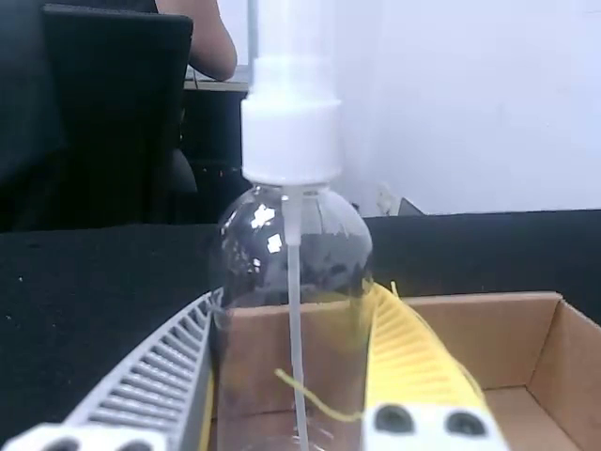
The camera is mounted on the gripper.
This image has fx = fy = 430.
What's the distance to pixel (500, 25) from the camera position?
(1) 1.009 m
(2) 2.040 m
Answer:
(1)
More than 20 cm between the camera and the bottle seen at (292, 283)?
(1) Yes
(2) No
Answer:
(2)
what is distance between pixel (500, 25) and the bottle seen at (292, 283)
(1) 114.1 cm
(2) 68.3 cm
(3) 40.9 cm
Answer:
(1)
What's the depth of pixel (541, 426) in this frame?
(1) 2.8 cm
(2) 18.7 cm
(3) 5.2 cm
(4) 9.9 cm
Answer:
(2)
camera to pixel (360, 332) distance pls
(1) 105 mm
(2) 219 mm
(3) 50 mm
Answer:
(1)
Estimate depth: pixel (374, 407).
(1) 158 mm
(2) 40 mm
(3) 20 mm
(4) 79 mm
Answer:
(4)
